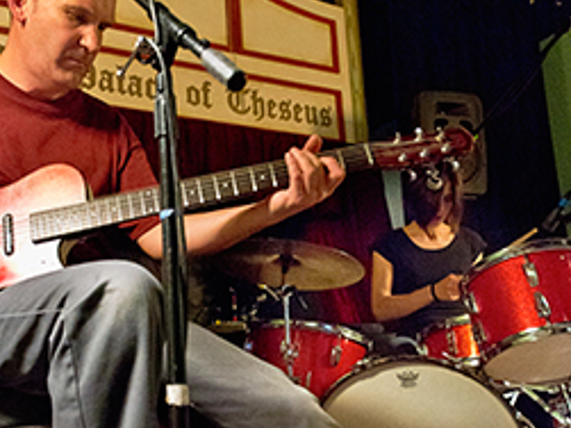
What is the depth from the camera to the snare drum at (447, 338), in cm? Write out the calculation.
Edges: (420, 343), (478, 343)
Actual span across the view ≈ 19.2 cm
Span in the image = 478 - 420 = 58 px
Focal length ≈ 720 px
Distance = focal length · actual span / span in the image = 720 · 19.2 / 58 = 238.3 cm
